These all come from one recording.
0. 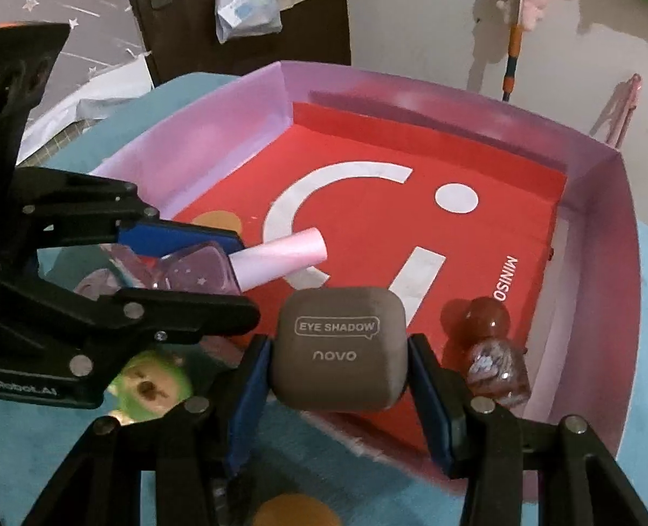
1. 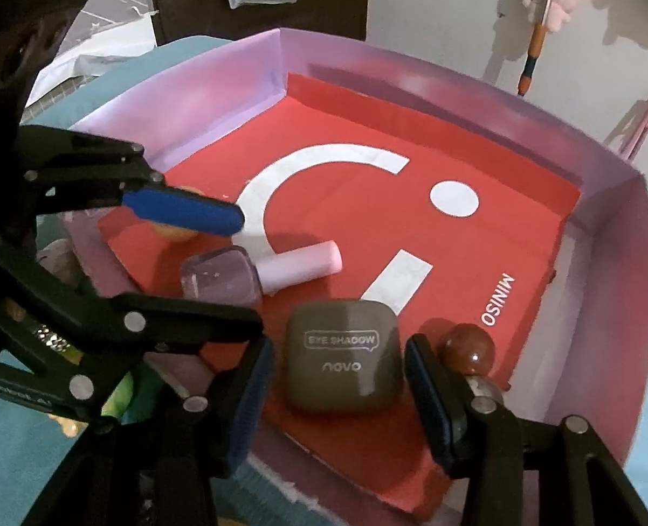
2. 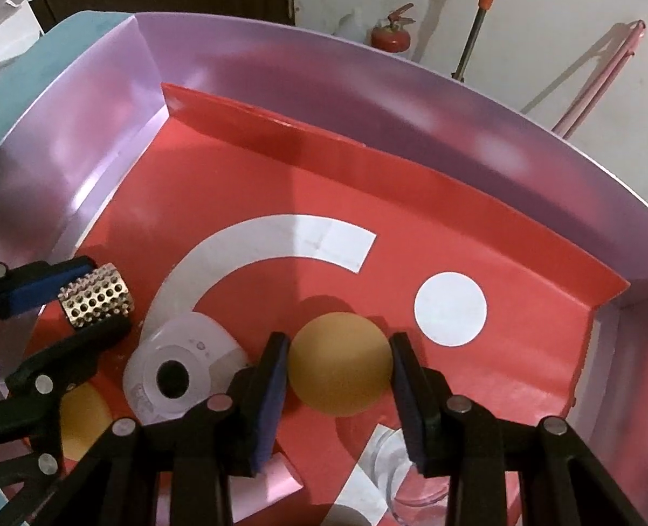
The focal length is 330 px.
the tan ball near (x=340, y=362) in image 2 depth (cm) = 10.9
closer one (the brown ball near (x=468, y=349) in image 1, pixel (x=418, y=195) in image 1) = brown ball near (x=468, y=349) in image 1
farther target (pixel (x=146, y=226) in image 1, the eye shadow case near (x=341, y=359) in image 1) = pixel (x=146, y=226) in image 1
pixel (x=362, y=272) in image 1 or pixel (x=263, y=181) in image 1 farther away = pixel (x=263, y=181) in image 1
